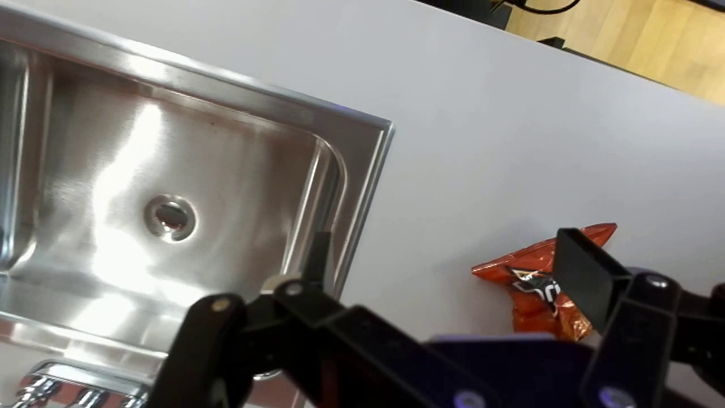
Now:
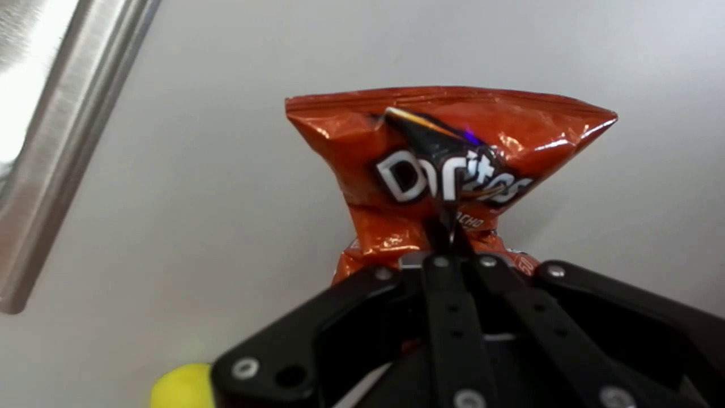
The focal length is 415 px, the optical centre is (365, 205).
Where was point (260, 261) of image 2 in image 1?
hidden
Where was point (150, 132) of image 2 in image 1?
hidden
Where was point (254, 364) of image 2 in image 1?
on the gripper
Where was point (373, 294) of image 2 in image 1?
on the gripper
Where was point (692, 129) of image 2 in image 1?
[662, 248]
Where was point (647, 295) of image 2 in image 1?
on the gripper
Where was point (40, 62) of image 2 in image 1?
hidden
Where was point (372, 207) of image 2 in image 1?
moved
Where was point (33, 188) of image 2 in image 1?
hidden
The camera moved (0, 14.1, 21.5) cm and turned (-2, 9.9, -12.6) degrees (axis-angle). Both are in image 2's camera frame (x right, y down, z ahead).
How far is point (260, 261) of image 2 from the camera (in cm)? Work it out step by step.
In image 1: hidden, so can't triangulate
Estimated depth ≈ 28.5 cm
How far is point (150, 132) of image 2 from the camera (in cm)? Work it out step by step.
In image 1: hidden, so can't triangulate
Estimated depth ≈ 25.1 cm
